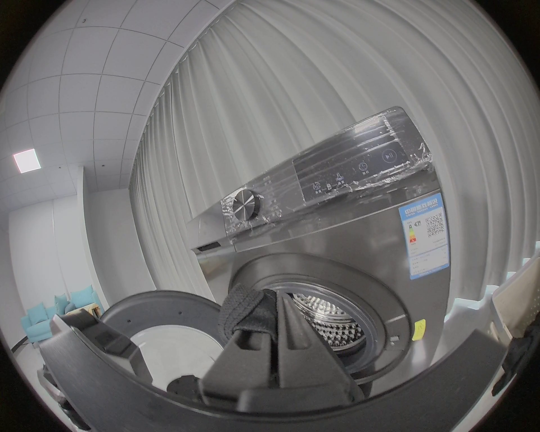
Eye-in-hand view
The Euclidean distance from the surface at column 282, row 181 to the surface at column 401, row 269 measures 23.3 cm.
Between the surface at column 329, row 152 and the surface at column 295, row 220, the distance is 11.8 cm.
Seen from the camera, the surface at column 332, row 150 lies at a depth of 19.2 cm.
Seen from the camera, the surface at column 386, row 195 lies at a depth of 16.1 cm.
In the depth comparison of the surface at column 295, row 220 and the surface at column 329, row 152, the closer one is the surface at column 329, row 152.
From where the picture was taken, the surface at column 280, row 202 is about 24.1 cm away.
